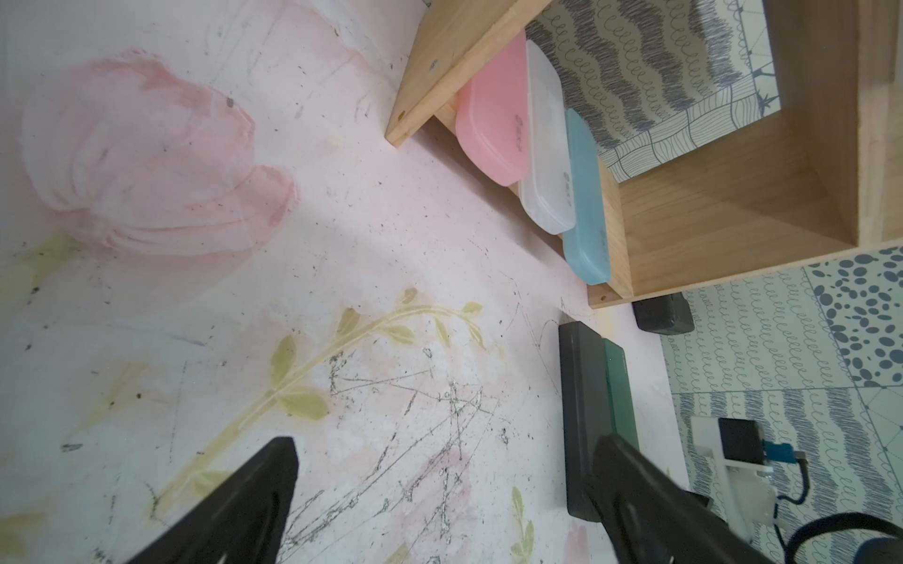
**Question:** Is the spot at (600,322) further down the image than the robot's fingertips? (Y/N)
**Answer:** N

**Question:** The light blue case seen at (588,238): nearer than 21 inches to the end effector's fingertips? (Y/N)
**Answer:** Y

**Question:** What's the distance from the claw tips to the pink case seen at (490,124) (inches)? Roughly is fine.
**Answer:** roughly 9 inches

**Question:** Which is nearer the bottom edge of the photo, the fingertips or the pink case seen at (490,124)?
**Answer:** the fingertips

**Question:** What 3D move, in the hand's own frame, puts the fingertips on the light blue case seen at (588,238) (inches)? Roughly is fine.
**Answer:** 6 inches right, 1 inch down, 10 inches forward

